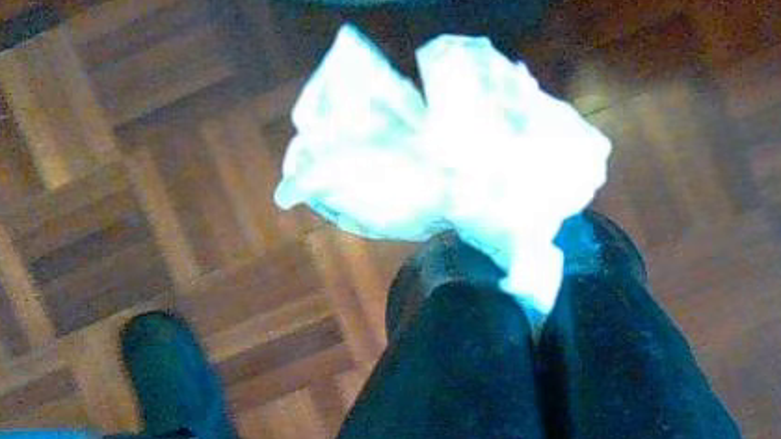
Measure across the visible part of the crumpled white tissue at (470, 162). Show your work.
True span ≈ 3.3 cm
Opposite edges: (304, 87), (580, 212)
Apparent span = √((580 - 304)² + (212 - 87)²) = 303 px
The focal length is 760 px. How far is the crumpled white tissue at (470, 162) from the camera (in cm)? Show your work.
Depth = focal length · true span / apparent span = 760 · 3.3 / 303 = 8.3 cm
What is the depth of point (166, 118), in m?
0.656
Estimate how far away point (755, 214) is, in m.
0.623
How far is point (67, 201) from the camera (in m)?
0.664
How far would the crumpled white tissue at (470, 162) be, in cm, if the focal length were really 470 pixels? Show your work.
Depth = focal length · true span / apparent span = 470 · 3.3 / 303 = 5.1 cm
